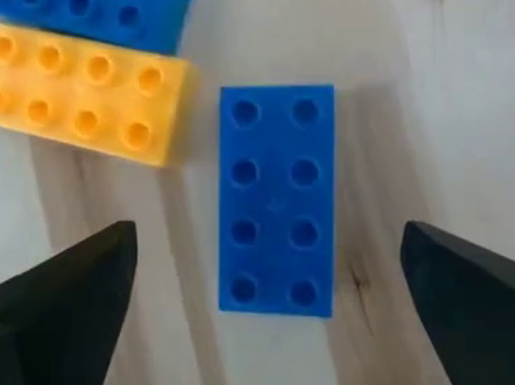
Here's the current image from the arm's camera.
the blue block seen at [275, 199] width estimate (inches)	1
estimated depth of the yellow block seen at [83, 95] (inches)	5
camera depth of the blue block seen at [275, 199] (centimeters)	11
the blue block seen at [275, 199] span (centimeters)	6
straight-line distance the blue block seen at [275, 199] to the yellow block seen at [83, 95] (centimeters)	6
